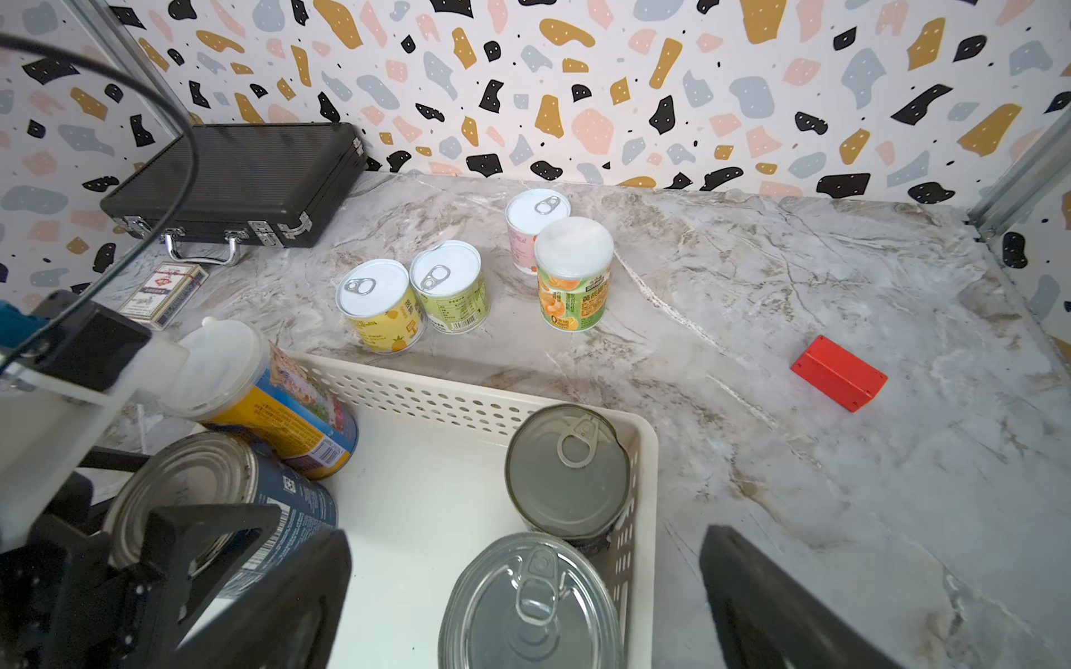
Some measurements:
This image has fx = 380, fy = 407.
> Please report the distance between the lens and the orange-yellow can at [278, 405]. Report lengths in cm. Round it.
26cm
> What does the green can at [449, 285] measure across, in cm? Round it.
7cm
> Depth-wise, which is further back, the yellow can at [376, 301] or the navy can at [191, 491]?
the yellow can
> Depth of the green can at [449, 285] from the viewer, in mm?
379mm
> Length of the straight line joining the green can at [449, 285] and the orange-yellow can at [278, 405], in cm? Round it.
18cm
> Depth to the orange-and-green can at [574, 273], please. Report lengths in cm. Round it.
34cm
